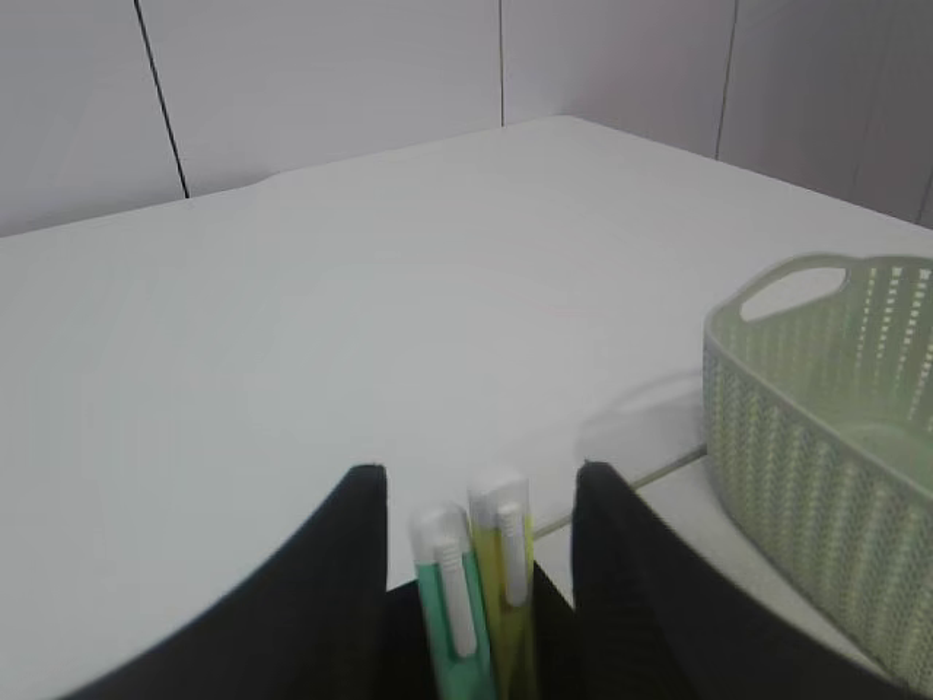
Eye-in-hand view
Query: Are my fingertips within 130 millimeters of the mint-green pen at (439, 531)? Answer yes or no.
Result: yes
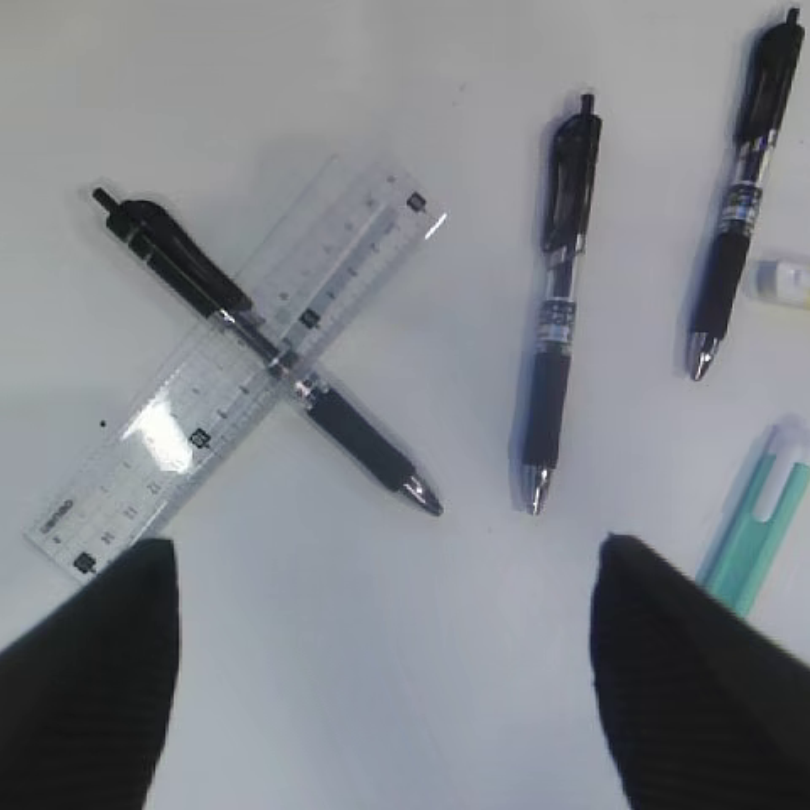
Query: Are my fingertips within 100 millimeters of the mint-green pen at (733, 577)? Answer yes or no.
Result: no
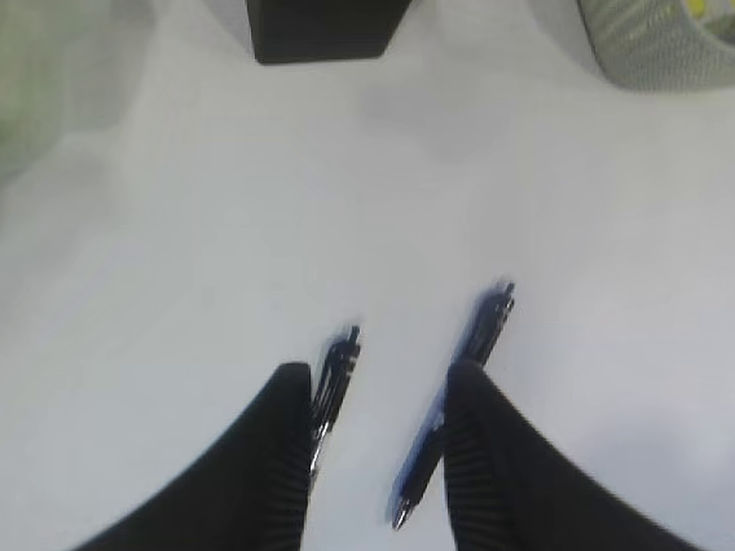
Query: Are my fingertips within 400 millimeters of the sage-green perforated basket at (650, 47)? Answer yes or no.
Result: yes
